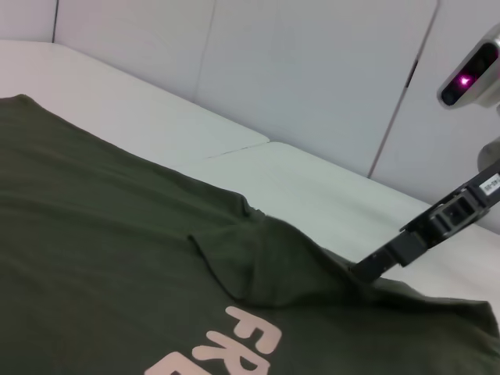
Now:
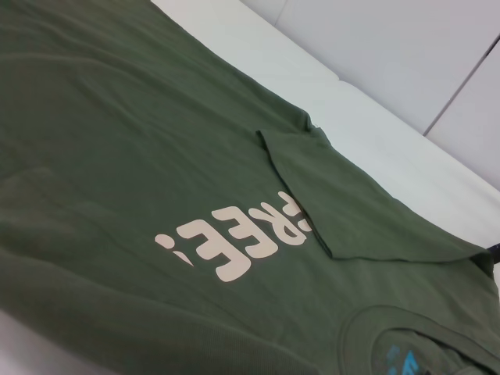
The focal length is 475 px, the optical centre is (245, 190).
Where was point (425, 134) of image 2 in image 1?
[369, 176]
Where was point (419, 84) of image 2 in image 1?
[348, 129]
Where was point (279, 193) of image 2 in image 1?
[227, 309]
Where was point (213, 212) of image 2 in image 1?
[147, 372]
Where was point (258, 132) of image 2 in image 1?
[190, 237]
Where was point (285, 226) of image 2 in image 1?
[241, 357]
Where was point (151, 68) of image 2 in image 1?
[55, 194]
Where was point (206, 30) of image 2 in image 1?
[118, 127]
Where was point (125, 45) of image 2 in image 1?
[21, 175]
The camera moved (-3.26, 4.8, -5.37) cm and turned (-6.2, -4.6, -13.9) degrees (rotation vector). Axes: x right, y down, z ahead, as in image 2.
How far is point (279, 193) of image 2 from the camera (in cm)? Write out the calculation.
Match in image 1: (227, 309)
Lens distortion: small
Without the rotation = (227, 309) rotated by (6.2, 4.6, 13.9) degrees = (243, 253)
Disparity in y = 253 - 193 = 60 px
Pixels from centre = 253 - 190 = 63 px
Depth = (focal length · move down - pixels from centre · move ahead) / disparity = (475 · 4.8 - 63 · (-5.37)) / 60 = (2280 - (-338.31)) / 60 = 2618.31 / 60 = 43.6 cm
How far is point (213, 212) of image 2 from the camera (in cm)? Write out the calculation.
Match in image 1: (147, 372)
Lens distortion: small
Without the rotation = (147, 372) rotated by (6.2, 4.6, 13.9) degrees = (156, 291)
Disparity in y = 291 - 212 = 79 px
Pixels from centre = 291 - 190 = 101 px
Depth = (focal length · move down - pixels from centre · move ahead) / disparity = (475 · 4.8 - 101 · (-5.37)) / 79 = (2280 - (-542.37)) / 79 = 2822.37 / 79 = 35.7 cm
